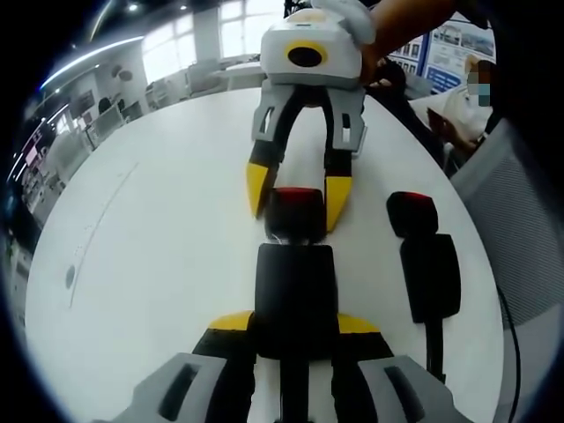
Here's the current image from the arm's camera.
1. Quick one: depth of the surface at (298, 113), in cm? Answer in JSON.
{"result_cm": 16.8}
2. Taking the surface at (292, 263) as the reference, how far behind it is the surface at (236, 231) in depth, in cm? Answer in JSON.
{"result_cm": 4.6}
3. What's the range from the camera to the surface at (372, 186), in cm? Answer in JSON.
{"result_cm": 21.0}
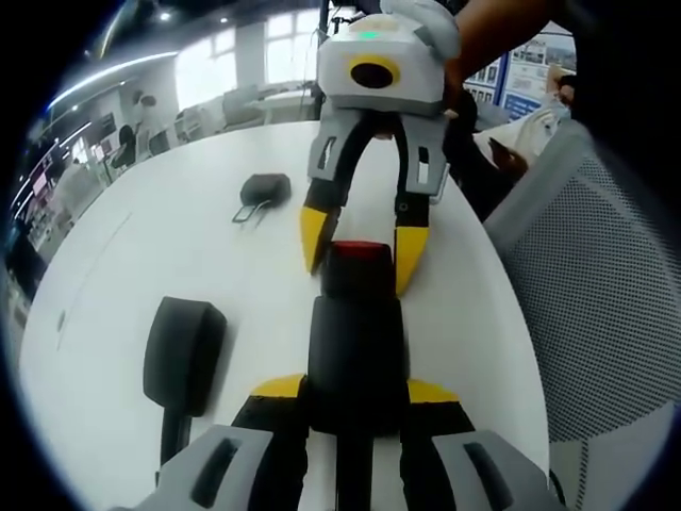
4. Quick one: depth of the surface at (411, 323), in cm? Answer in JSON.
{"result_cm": 15.1}
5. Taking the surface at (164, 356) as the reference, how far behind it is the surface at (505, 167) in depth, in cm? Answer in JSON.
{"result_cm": 49.4}
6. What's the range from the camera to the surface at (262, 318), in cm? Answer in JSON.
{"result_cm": 15.0}
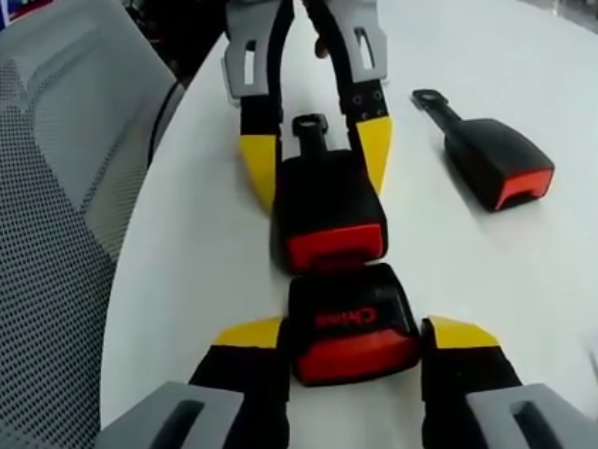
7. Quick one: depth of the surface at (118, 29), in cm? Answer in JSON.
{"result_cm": 25.2}
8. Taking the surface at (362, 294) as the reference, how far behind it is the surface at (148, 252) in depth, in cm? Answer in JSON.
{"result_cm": 7.1}
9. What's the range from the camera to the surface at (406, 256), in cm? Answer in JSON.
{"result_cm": 16.2}
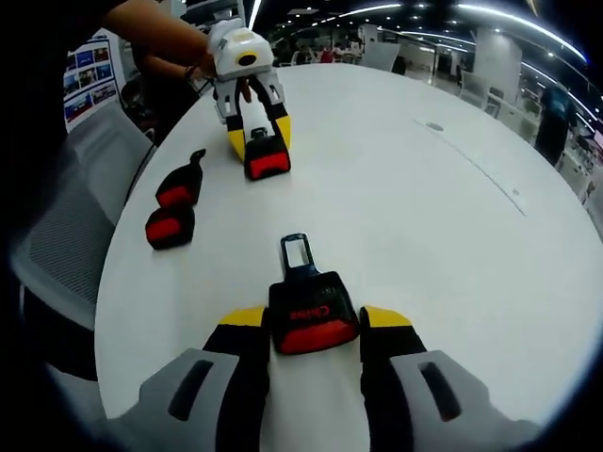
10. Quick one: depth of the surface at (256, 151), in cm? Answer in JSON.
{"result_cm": 22.6}
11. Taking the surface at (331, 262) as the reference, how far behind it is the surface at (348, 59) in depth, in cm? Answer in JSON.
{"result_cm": 352.4}
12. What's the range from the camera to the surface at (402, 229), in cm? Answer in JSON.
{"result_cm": 18.0}
